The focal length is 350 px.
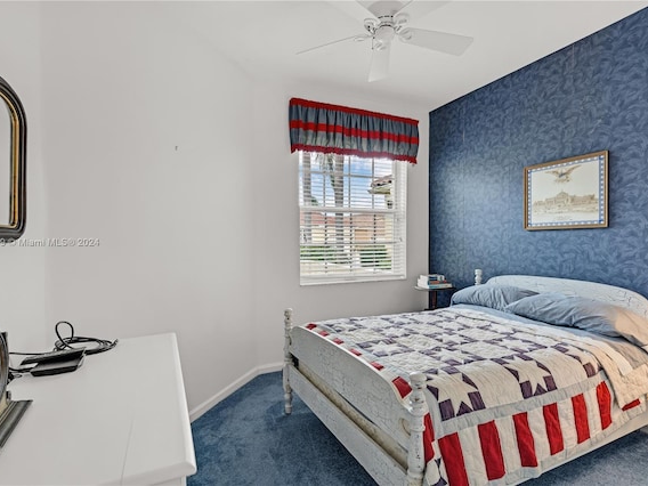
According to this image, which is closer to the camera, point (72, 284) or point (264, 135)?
point (72, 284)

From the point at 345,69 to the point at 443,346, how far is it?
8.15ft

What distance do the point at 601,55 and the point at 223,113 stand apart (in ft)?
9.41

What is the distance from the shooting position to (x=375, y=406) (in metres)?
1.57

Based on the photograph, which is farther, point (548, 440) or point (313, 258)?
point (313, 258)

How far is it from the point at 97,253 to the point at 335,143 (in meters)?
2.43

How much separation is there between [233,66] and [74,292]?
85.4 inches

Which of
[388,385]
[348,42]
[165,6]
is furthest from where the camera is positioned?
[348,42]

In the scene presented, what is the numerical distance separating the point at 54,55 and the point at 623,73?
3506 millimetres

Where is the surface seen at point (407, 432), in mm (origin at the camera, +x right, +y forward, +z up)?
(330, 1402, -751)

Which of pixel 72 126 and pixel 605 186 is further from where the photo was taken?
pixel 605 186

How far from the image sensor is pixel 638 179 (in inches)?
95.5

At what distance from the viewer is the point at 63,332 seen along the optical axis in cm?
178

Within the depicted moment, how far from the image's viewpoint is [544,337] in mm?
2191

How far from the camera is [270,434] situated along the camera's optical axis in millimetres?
2305

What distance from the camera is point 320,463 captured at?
201 centimetres

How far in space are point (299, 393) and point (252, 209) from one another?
5.48ft

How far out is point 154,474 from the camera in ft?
2.26

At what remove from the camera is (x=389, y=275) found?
4.06m

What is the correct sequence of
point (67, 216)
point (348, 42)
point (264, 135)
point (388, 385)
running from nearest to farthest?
1. point (388, 385)
2. point (67, 216)
3. point (348, 42)
4. point (264, 135)

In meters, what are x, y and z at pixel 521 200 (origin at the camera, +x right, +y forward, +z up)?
(1.78, 3.22, 0.39)

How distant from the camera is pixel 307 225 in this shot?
3.62m

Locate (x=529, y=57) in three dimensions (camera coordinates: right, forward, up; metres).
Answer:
(1.73, 3.00, 1.56)
